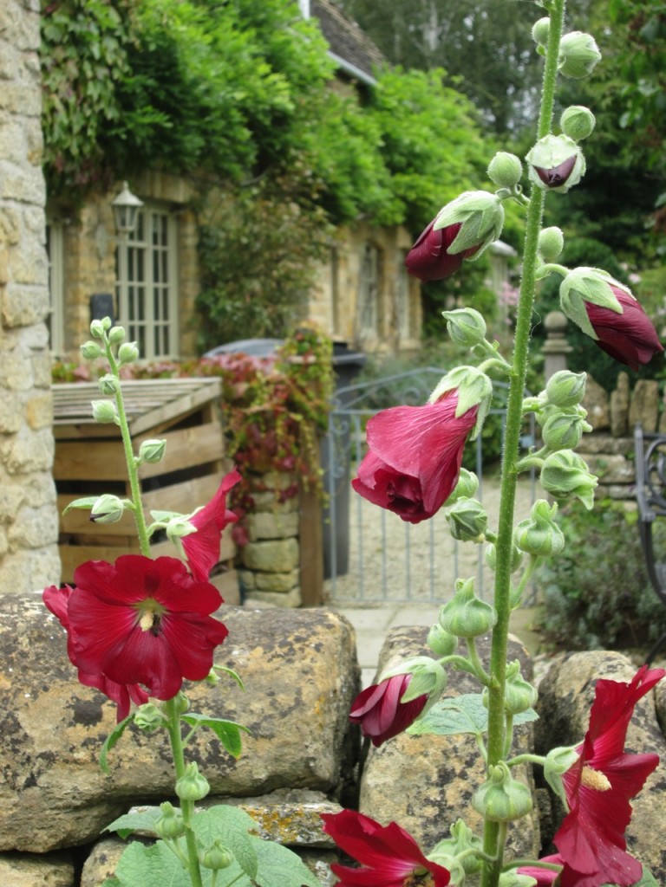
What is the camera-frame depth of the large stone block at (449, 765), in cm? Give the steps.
Opposite edges: (426, 626), (426, 852)
Actual size across the view ~ 34.6 cm
Apparent size = 852 - 626 = 226 px
Focal length ~ 1130 px
Depth = focal length * actual size / apparent size = 1130 * 34.6 / 226 = 173.0 cm
